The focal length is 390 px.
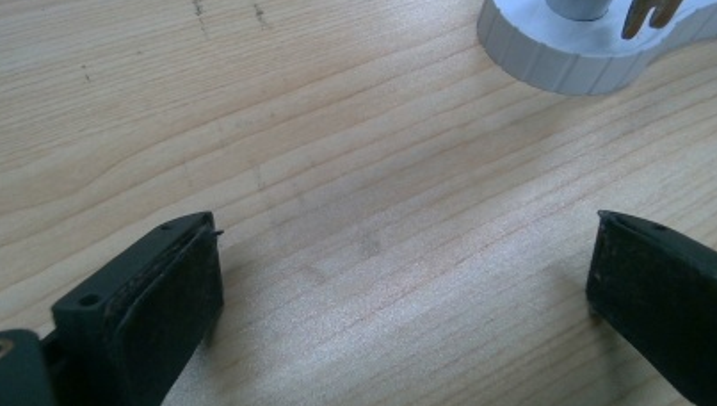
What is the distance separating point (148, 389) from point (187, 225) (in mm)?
30

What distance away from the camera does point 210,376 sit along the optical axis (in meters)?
0.09

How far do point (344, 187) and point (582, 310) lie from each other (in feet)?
0.23

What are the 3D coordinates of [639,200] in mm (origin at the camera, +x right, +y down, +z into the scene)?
(80, -1, 109)

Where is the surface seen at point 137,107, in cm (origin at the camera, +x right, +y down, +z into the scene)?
(-7.3, -3.1, 12.7)

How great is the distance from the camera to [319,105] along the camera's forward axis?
0.13 meters

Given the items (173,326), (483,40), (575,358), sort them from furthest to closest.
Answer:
(483,40)
(575,358)
(173,326)

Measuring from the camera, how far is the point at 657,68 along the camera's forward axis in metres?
0.13

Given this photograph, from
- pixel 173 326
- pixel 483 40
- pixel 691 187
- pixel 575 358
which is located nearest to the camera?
pixel 173 326

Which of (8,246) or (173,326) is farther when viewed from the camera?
(8,246)

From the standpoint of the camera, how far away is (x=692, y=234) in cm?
10.4

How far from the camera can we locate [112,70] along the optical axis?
13.5 centimetres

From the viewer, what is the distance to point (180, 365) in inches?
2.82

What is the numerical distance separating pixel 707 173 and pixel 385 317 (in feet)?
0.34

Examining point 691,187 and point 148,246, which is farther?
point 691,187

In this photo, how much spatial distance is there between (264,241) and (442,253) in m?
0.05

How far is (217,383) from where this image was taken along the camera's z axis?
3.51 inches

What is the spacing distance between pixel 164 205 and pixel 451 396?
0.298 ft

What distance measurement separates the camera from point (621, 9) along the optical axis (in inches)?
4.94

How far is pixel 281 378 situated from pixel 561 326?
0.07 metres

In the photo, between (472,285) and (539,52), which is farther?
(539,52)

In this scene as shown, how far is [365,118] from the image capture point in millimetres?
124

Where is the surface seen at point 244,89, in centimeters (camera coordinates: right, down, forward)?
(-3.8, -3.8, 13.0)
